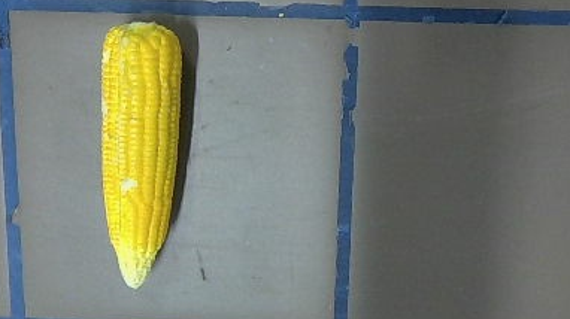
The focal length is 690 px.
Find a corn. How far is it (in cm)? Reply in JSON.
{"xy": [141, 49], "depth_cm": 43.0}
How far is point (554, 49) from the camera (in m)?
0.472
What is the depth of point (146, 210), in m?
0.457
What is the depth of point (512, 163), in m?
0.488
